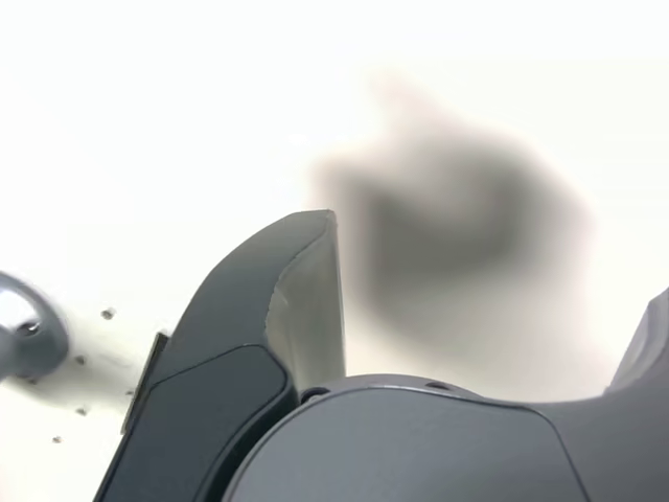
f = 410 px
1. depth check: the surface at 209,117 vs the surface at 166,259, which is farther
surface at 166,259
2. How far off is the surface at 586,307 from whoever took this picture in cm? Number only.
23.6
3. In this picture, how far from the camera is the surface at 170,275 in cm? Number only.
28.1
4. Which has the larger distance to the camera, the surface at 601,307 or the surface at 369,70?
surface at 601,307
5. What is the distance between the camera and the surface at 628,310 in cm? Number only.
23.1
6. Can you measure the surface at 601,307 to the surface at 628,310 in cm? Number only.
1.4
